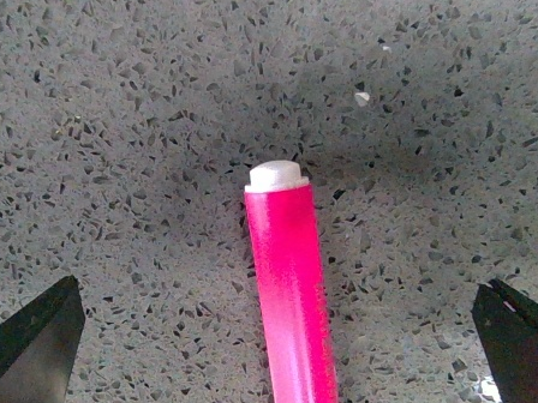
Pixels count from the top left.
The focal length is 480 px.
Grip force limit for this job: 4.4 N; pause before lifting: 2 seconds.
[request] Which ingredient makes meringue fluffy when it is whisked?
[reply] Egg whites
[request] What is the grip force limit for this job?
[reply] The grip force limit is 4.4 N.
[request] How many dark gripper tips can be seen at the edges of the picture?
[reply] Two
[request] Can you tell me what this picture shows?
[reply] A bright, slender object with a pale tip lies on a speckled grey surface, with a dark gripper tip in each lower corner.
[request] How far are the fingers' ends from the pink pen at 293,312? Reply in plain English.
[reply] 1.1 centimeters in a straight line.
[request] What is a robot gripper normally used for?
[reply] It is used to grasp, hold and move objects.
